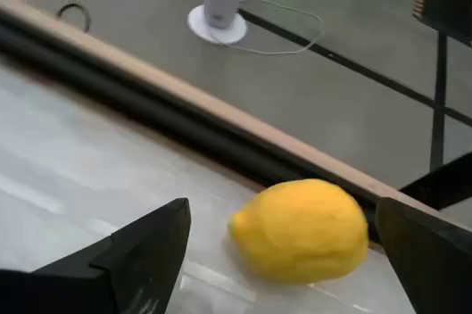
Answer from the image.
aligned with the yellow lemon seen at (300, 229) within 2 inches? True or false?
true
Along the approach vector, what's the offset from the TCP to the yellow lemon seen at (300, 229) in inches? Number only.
0.7
